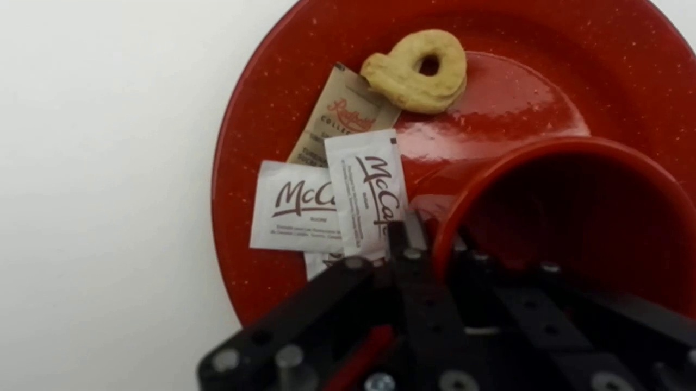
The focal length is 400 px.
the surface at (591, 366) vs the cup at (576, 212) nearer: surface at (591, 366)
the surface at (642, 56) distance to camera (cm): 20
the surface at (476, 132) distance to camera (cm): 21
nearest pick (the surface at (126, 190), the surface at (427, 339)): surface at (427, 339)
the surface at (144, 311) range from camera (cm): 20
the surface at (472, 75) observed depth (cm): 21
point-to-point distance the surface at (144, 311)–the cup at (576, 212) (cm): 22
